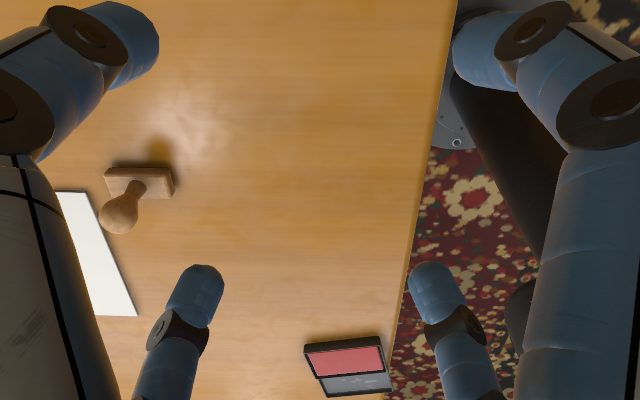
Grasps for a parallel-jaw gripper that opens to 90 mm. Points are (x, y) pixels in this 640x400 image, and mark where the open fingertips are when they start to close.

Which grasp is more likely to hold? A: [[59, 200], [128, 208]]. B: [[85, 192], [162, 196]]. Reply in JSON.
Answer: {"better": "B", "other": "finger_hits_object"}

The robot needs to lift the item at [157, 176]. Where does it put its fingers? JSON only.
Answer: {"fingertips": [[87, 183], [160, 226]]}

